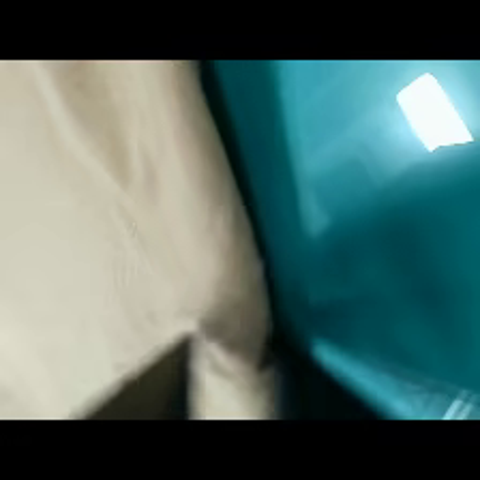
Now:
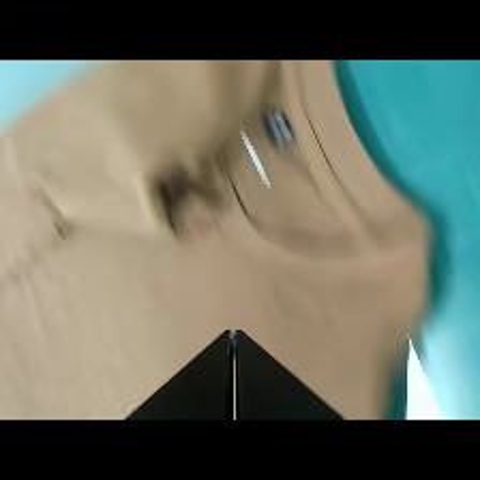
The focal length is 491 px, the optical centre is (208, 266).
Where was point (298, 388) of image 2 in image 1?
on the gripper
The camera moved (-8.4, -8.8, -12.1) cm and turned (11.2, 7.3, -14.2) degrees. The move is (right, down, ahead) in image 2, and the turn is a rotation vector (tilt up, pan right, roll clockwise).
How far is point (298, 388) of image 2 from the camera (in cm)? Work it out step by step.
Same point in image 1: it moves with the camera, so can't triangulate
Depth by eye: about 12.2 cm
